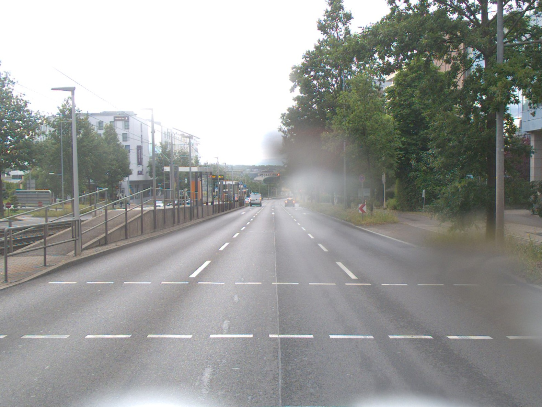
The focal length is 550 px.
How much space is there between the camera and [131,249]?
679 inches

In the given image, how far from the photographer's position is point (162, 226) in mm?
26290

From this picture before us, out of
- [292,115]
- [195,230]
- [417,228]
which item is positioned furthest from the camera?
[292,115]

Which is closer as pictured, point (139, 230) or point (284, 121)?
point (139, 230)

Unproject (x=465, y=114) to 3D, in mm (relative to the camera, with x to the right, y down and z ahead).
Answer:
(5960, -2603, 16822)

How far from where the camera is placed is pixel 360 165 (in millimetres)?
36272

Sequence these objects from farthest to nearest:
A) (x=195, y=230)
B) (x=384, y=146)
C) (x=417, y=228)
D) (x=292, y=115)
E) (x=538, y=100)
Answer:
1. (x=292, y=115)
2. (x=384, y=146)
3. (x=417, y=228)
4. (x=195, y=230)
5. (x=538, y=100)

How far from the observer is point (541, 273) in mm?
10922

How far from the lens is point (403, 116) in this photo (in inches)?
1973

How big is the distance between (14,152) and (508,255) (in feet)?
152

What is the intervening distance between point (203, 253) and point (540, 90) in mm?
9841

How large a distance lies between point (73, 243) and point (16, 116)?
4062 centimetres

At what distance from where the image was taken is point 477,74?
15.9 meters

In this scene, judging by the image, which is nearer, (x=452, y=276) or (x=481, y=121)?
(x=452, y=276)

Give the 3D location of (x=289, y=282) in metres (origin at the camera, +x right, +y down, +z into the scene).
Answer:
(0.36, 1.43, 10.57)

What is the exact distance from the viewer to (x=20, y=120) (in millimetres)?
51624

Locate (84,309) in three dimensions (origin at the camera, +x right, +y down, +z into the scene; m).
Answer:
(-2.64, 1.43, 7.92)

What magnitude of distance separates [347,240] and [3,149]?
3919cm

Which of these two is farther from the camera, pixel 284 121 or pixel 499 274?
pixel 284 121

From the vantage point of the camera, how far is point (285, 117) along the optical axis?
46.9 meters

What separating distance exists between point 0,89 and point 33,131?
550 cm

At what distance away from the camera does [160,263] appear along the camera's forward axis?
13.5 m

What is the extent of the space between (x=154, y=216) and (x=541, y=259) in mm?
16886
